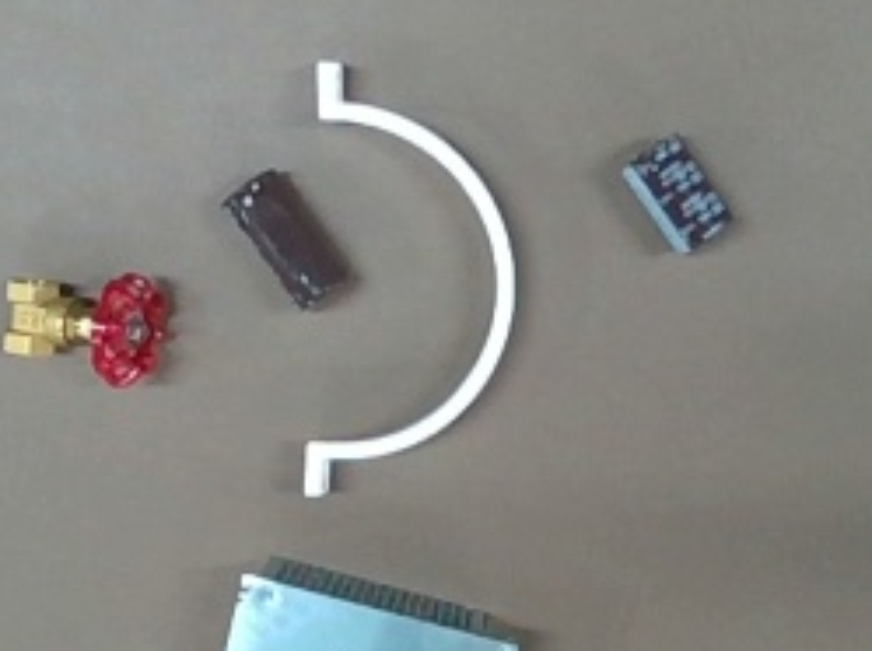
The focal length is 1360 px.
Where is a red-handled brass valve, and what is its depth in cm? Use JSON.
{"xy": [127, 320], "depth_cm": 62.0}
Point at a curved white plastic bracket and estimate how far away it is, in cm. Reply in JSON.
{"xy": [337, 110], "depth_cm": 61.8}
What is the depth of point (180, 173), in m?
0.637
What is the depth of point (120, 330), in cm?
61.9
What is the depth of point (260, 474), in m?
0.656
